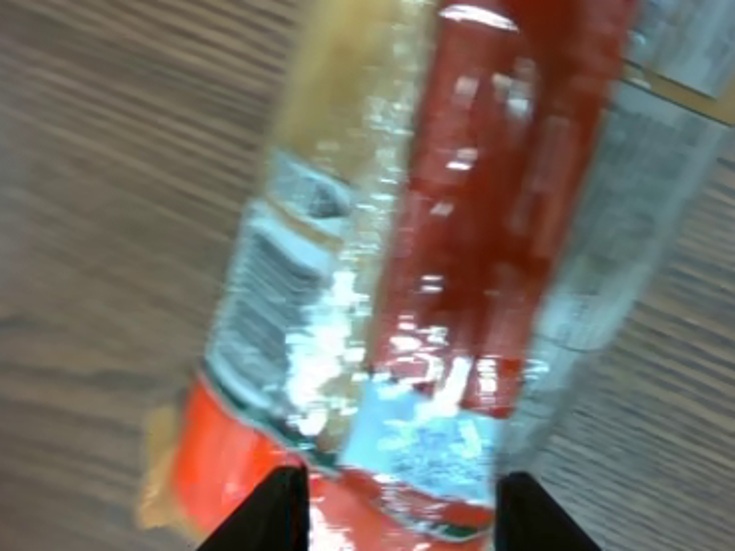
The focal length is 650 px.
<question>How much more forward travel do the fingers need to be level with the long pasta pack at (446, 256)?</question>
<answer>~32 mm</answer>
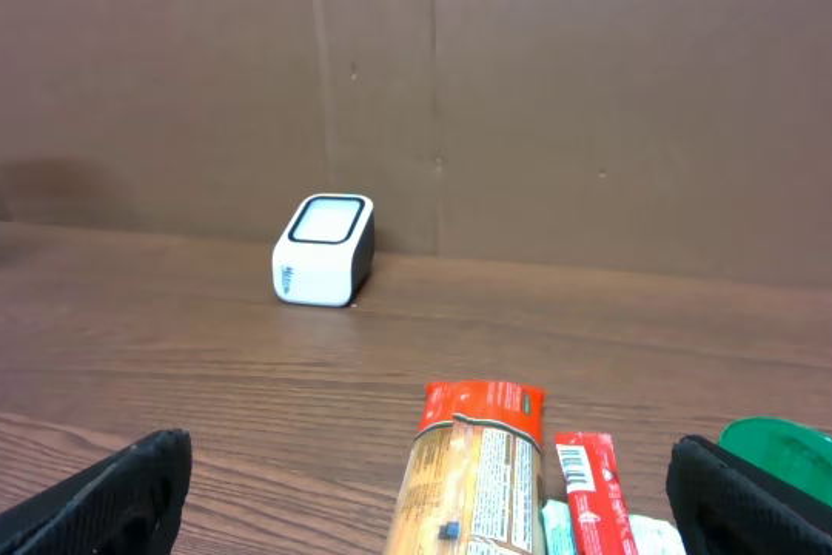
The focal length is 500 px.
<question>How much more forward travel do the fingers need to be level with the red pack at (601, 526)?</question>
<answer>~98 mm</answer>
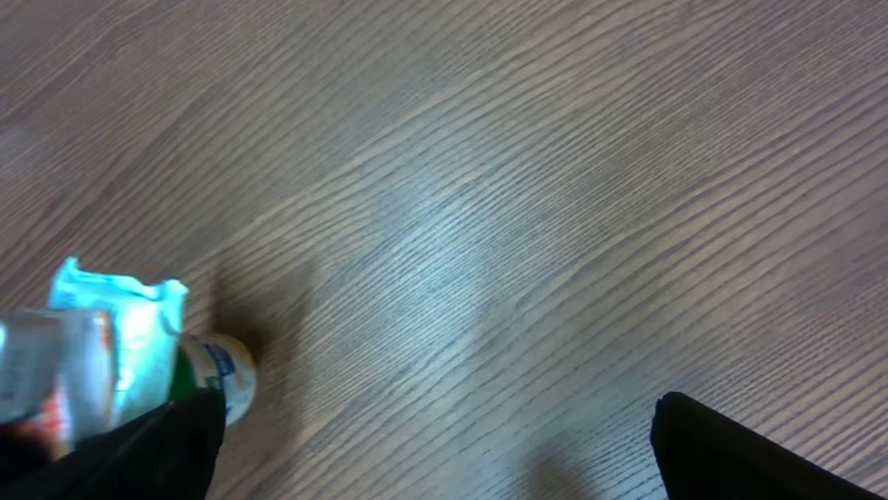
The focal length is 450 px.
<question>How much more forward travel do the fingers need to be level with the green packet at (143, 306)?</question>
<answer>~109 mm</answer>
